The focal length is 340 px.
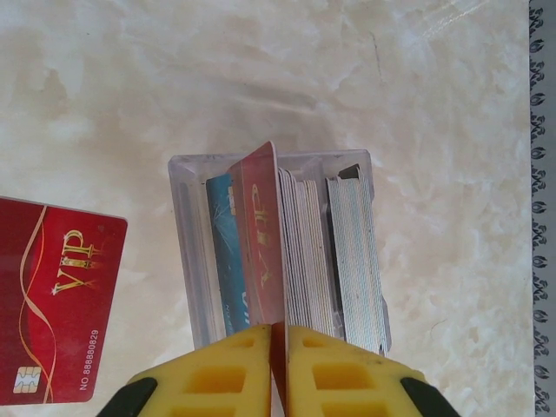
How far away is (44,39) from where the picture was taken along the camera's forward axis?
0.152 metres

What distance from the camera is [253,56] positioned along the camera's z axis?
7.66 inches

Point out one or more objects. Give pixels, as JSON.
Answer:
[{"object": "red card", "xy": [259, 218]}, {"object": "clear stand", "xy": [356, 160]}]

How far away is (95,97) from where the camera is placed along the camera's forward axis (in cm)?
16.0

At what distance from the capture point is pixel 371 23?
0.761 ft

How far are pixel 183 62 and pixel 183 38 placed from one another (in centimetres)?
1.3

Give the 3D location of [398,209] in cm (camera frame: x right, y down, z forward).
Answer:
(8.4, -0.2, 23.9)

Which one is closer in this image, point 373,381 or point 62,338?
point 373,381

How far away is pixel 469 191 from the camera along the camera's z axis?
272 mm

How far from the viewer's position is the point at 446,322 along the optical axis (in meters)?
0.257

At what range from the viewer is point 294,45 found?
0.675 ft

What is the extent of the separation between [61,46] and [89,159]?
2.06 inches

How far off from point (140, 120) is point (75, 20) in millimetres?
52

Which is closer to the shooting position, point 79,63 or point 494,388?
point 79,63

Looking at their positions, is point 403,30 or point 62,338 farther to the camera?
point 403,30

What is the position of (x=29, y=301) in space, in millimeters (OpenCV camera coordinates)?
(-108, 39, 147)

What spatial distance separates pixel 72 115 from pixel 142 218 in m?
0.056

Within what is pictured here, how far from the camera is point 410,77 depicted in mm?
246
